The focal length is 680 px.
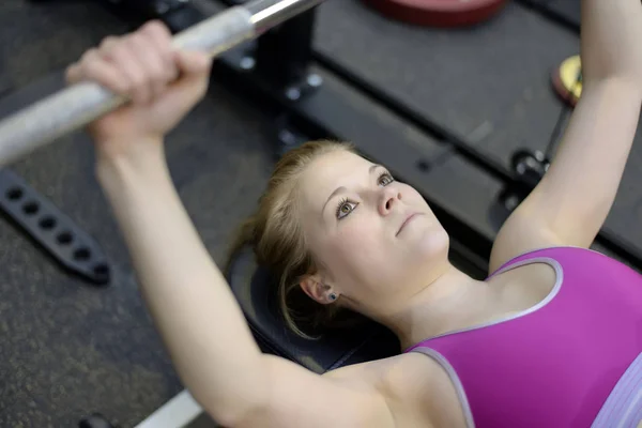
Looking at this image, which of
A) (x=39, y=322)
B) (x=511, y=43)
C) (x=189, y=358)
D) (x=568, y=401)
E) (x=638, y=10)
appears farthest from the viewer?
(x=511, y=43)

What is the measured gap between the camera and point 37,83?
1.96 m

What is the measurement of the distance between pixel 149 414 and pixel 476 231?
0.85 metres

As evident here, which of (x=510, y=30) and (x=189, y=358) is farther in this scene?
(x=510, y=30)

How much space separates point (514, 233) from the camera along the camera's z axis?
113cm

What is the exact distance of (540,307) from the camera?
940 mm

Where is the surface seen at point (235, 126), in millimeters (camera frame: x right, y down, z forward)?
(-253, -260, 2023)

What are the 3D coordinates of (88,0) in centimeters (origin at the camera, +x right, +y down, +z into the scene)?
(-79, -72, 230)

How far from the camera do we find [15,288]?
1.59 metres

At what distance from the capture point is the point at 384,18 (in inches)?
96.5

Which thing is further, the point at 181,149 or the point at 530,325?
the point at 181,149

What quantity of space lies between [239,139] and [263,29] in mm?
1204

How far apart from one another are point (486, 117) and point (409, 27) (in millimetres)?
499

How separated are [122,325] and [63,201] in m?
0.42

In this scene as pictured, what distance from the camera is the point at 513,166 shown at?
1768mm

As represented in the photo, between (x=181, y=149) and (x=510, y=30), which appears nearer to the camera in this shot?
(x=181, y=149)

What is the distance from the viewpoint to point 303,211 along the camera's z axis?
107cm

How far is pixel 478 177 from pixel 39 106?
5.04ft

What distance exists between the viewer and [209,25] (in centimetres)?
72

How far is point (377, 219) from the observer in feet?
3.30

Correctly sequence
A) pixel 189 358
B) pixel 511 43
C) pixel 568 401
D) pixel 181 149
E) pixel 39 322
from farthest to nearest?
pixel 511 43, pixel 181 149, pixel 39 322, pixel 568 401, pixel 189 358

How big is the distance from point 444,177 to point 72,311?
38.9 inches

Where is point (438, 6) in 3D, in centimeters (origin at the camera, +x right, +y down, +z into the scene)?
(40, -71, 234)
